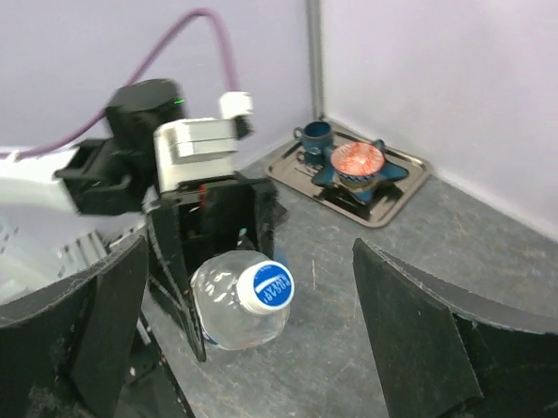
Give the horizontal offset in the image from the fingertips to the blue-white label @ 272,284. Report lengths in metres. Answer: right 0.012
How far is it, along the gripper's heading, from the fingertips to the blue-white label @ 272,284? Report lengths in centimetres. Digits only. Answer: 2.0
